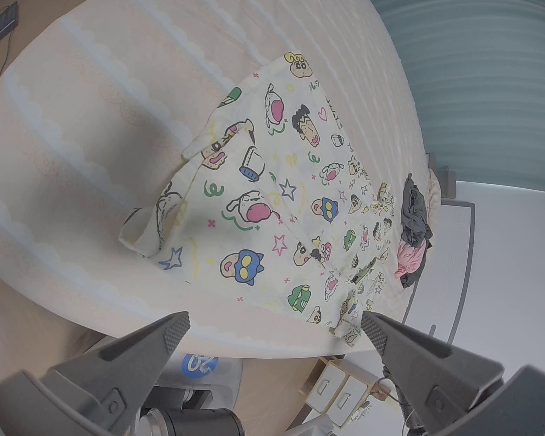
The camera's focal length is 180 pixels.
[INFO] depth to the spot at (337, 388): 94.0 centimeters
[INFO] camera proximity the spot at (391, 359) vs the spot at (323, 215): The spot at (391, 359)
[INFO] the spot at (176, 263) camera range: 14.2 centimeters
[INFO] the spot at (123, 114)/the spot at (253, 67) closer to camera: The spot at (123, 114)
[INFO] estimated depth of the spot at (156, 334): 5.9 centimeters
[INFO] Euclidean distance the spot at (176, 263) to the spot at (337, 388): 152.2 centimeters
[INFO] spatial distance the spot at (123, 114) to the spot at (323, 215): 27.7 centimeters
